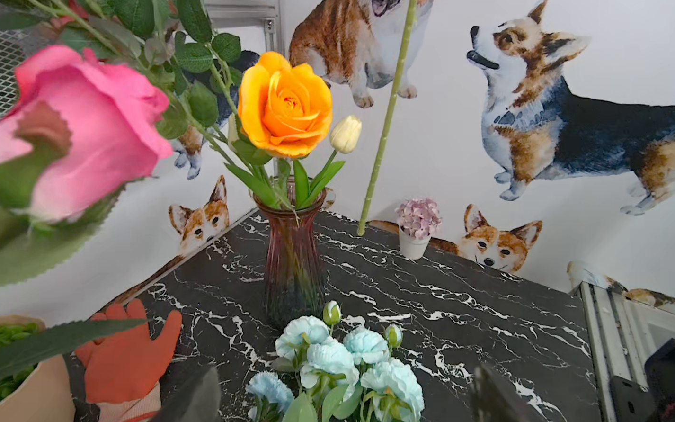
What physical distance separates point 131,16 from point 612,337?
76.2 cm

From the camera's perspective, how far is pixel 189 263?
0.630 m

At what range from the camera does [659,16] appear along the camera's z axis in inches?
16.41

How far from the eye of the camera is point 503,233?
661 millimetres

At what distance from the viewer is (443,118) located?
62.3cm

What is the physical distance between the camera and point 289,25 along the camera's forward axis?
2.313 feet

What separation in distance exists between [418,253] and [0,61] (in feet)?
2.043

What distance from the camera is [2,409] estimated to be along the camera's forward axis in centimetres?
30.0

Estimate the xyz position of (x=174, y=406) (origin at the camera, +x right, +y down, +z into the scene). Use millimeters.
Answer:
(-37, 42, 77)

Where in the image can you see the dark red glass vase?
(294,262)

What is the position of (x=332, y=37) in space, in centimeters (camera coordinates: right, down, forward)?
(-0.9, -34.7, 66.9)

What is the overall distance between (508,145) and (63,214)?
641mm

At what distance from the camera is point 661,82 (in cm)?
44.1

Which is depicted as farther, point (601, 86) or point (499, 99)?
point (499, 99)

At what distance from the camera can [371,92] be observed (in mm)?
674

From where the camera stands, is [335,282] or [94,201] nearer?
[94,201]

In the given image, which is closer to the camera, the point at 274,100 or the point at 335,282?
the point at 274,100

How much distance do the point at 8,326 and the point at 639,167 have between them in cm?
88.2
